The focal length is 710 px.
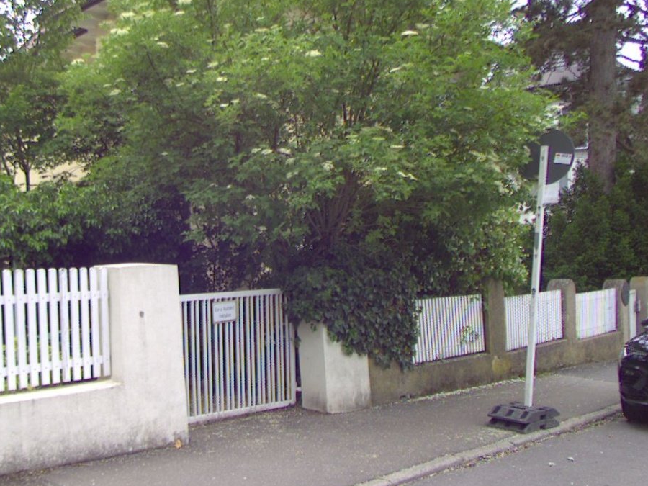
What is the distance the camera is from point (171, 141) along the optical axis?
27.6 feet

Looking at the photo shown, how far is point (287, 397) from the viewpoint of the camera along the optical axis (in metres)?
8.49

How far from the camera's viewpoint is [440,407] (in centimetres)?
896

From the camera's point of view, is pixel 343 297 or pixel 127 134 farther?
pixel 343 297

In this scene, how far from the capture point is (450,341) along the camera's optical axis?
10.7 metres

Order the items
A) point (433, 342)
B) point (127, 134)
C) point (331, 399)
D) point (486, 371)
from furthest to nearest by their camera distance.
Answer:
1. point (486, 371)
2. point (433, 342)
3. point (331, 399)
4. point (127, 134)

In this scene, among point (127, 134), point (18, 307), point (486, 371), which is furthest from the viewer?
point (486, 371)

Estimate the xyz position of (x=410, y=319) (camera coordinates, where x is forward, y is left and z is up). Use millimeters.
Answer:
(9515, -1066, -941)

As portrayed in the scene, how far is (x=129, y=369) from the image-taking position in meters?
6.04

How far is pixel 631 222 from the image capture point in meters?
18.5

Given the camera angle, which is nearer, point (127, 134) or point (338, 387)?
point (127, 134)

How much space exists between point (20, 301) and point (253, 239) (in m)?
3.82

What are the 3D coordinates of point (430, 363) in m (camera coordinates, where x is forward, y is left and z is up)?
(10.00, -1.37, -1.56)

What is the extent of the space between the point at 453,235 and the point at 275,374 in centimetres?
329

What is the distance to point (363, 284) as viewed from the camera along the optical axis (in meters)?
8.64

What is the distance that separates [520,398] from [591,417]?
1042 millimetres

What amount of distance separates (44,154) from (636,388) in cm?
903

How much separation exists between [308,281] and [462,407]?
2493mm

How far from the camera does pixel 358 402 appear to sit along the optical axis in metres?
8.62

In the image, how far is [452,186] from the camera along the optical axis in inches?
349

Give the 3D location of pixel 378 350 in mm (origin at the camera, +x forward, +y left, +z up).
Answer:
(9023, -632, -1264)

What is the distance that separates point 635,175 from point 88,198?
14.9 metres

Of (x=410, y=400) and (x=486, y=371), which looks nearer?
(x=410, y=400)
